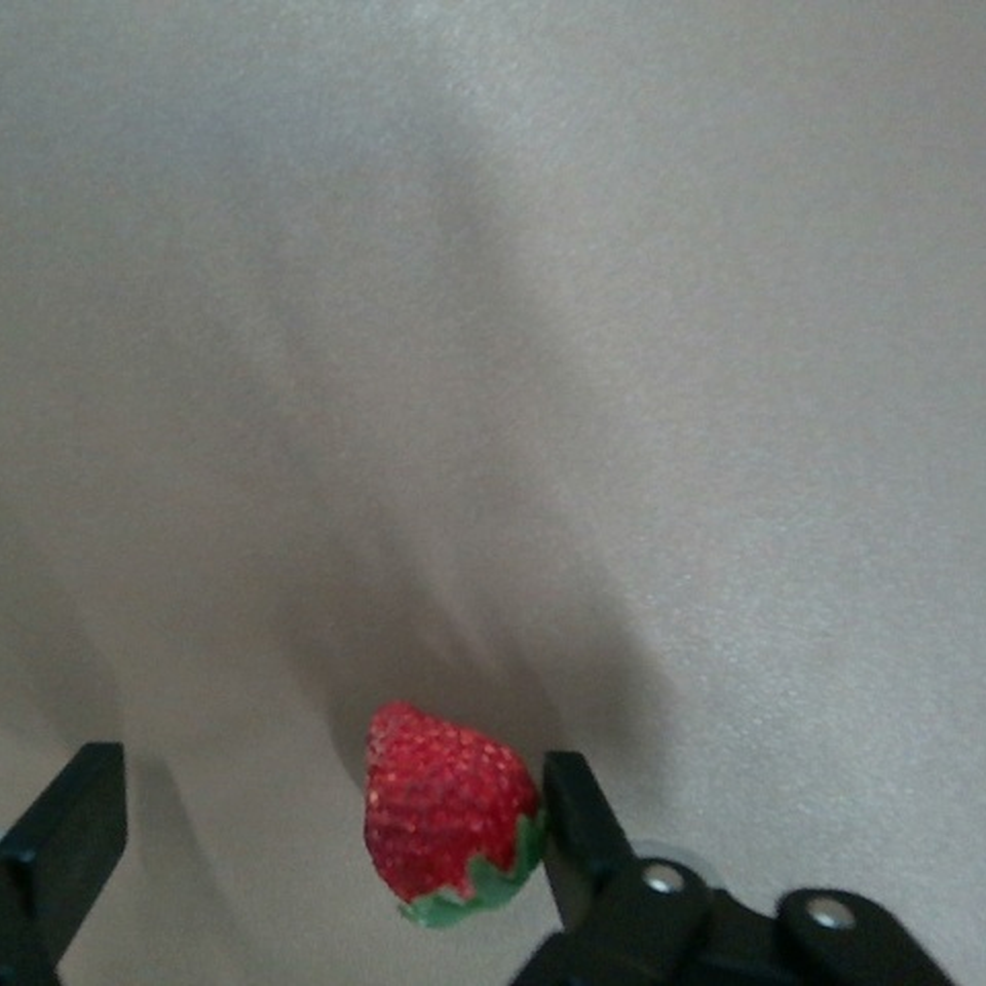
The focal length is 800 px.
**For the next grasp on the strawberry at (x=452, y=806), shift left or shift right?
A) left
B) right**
B) right

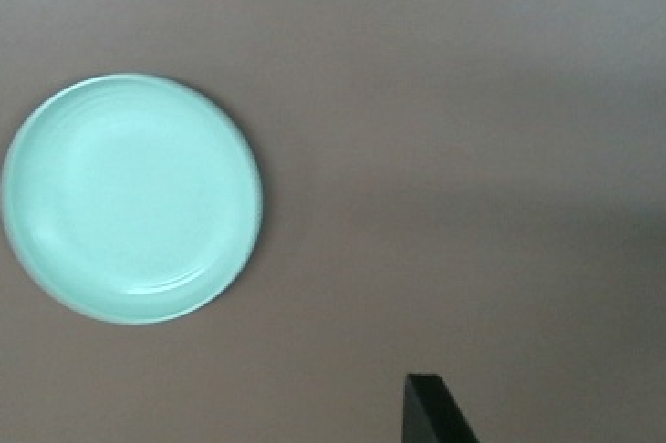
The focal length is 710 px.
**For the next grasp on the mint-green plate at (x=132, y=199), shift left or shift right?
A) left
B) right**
A) left

